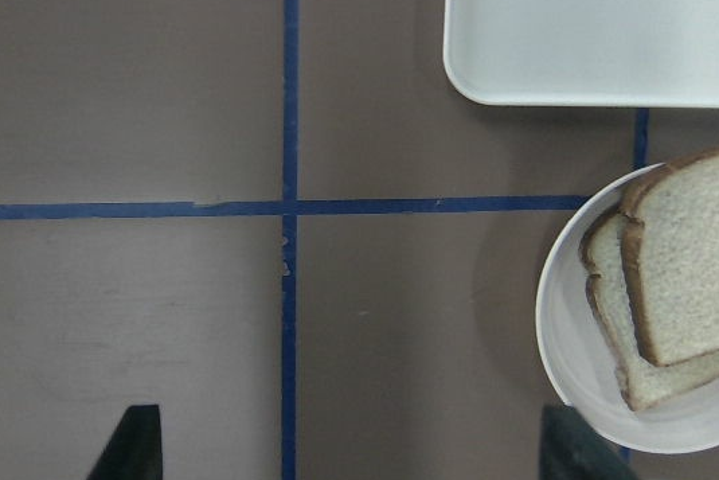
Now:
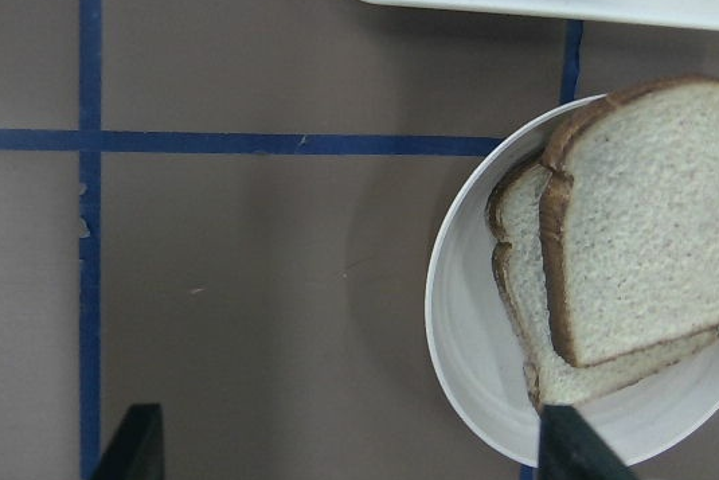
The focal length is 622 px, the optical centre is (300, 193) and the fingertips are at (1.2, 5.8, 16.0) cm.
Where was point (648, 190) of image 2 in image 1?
[704, 230]
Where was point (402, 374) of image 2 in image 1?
[520, 376]
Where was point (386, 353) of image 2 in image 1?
[506, 360]
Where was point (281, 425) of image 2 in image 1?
[427, 412]
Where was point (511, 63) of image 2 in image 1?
[593, 141]
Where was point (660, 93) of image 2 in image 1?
[707, 160]
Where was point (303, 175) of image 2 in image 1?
[438, 227]
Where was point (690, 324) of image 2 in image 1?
out of view
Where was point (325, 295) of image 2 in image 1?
[458, 315]
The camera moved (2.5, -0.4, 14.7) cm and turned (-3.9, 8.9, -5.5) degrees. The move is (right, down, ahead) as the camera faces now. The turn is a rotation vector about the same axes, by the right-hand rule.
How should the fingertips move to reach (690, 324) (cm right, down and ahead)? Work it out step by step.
Same point in image 1: out of view, so can't triangulate
Depth ≈ 29.0 cm
Right of the camera = (x − centre x) × depth ÷ focal length = (690 − 300) × 29.0 ÷ 622 = 18.2 cm
Down from the camera = (y − centre y) × depth ÷ focal length = (324 − 193) × 29.0 ÷ 622 = 6.1 cm
Offset = (right, down, depth) − fingertips = (18.2, 6.1, 29.0) − (1.2, 5.8, 16.0) = (17.0, 0.3, 13.0) cm
Would the fingertips close on that exact spot? no
